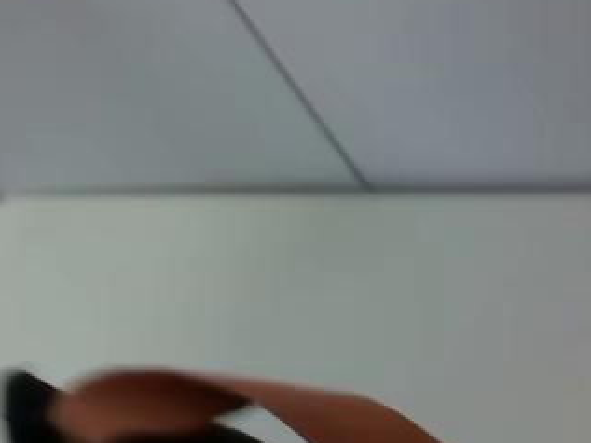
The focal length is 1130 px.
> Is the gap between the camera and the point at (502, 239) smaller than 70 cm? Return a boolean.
True
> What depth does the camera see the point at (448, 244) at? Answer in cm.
About 57.7 cm
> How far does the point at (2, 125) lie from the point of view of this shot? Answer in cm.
About 81.7 cm
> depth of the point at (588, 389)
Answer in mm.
About 470 mm
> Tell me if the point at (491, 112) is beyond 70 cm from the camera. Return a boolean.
False
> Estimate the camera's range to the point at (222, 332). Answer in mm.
About 637 mm
